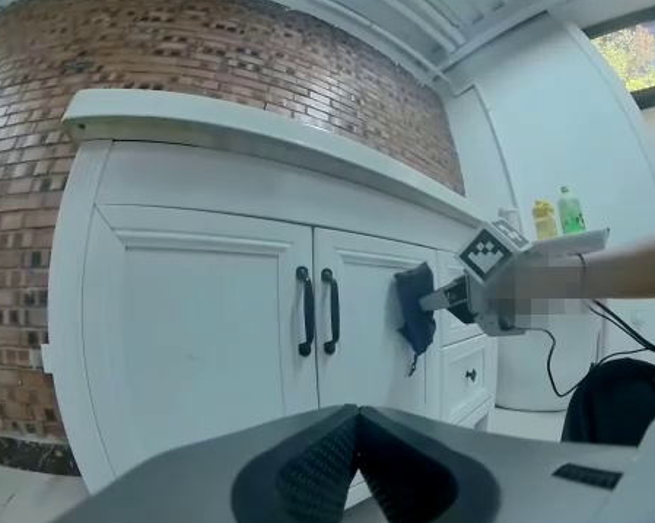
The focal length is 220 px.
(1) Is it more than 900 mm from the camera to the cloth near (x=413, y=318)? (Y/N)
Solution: N
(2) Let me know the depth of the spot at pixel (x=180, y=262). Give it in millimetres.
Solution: I'd say 255 mm.
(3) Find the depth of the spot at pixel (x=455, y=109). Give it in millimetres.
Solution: Somewhere near 1901 mm.
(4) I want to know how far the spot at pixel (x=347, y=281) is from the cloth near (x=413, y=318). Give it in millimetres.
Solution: About 140 mm.
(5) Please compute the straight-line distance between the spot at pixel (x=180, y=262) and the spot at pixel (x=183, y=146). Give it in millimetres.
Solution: Around 162 mm.
